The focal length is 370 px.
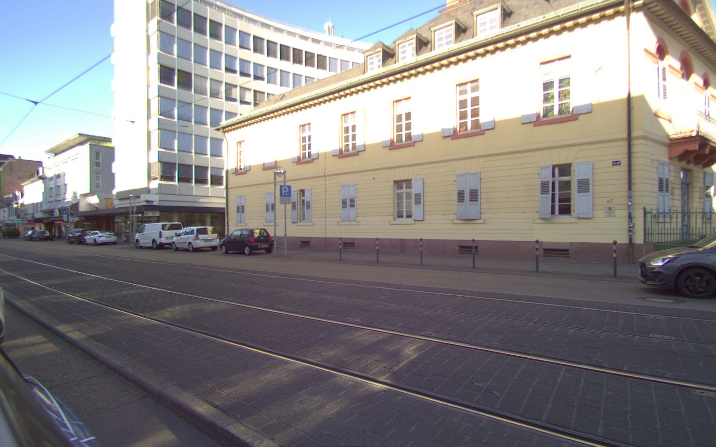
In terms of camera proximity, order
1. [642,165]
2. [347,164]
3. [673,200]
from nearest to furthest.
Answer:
1. [642,165]
2. [673,200]
3. [347,164]

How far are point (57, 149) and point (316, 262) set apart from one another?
64527 mm

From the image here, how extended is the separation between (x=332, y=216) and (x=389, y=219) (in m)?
4.02

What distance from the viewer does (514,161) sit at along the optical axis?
50.3ft

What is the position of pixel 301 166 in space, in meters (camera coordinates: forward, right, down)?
(23.44, -3.21, -3.41)

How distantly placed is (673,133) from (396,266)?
1158cm

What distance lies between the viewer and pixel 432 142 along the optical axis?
17672 mm

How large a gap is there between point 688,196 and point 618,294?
39.1ft

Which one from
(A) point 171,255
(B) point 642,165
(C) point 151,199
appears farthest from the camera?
(C) point 151,199

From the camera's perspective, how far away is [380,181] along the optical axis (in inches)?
770

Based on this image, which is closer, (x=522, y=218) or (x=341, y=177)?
(x=522, y=218)

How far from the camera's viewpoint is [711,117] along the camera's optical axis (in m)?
14.1

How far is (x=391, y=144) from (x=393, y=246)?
5087 millimetres

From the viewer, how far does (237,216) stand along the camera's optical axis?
91.6 ft

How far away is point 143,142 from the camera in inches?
1522

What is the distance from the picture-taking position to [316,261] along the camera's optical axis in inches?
664

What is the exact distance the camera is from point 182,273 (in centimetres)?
1205

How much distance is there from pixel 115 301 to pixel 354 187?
47.8 feet

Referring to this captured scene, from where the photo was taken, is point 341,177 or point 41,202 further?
point 41,202

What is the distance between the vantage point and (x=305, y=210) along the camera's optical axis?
912 inches

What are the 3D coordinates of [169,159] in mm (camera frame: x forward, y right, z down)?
(38049, -18723, -6264)

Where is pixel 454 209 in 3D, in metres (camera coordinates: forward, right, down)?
(16.99, 4.63, -0.58)

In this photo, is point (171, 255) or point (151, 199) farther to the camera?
point (151, 199)
